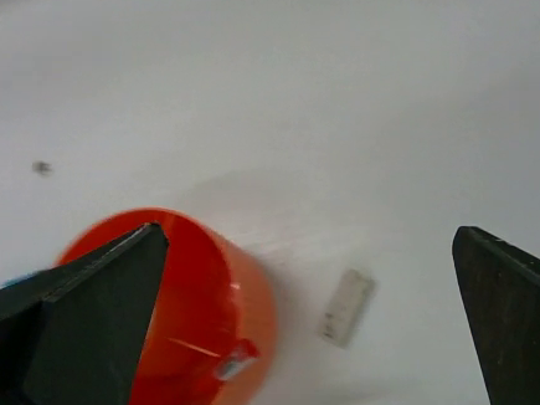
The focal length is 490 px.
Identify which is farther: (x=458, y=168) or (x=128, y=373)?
(x=458, y=168)

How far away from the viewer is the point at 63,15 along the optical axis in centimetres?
55.1

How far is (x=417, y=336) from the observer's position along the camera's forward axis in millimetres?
343

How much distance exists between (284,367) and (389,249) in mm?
116

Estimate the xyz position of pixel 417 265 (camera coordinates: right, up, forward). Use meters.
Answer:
(0.109, -0.046, 0.357)

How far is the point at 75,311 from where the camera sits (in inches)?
3.94

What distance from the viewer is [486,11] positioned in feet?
1.31

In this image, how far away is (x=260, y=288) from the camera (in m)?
0.35

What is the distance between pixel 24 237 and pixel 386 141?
34.4 centimetres

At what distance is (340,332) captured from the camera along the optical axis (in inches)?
14.20

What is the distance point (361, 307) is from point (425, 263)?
0.185 ft

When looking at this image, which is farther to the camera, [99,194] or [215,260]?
[99,194]

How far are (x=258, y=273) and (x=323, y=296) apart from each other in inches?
2.02

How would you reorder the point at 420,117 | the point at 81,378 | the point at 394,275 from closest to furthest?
the point at 81,378 → the point at 394,275 → the point at 420,117

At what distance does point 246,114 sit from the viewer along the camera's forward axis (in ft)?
1.44

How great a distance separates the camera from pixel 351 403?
345mm

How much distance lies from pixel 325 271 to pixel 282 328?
54mm

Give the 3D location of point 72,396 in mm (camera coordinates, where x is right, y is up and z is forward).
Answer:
(-38, -38, 100)

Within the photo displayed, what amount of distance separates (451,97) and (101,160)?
323 mm

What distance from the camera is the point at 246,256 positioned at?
37.3 centimetres

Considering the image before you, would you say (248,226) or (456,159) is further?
(248,226)

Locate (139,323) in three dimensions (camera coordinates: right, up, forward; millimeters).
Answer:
(-34, -32, 135)

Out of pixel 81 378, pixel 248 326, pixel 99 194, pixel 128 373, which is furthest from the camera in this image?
pixel 99 194
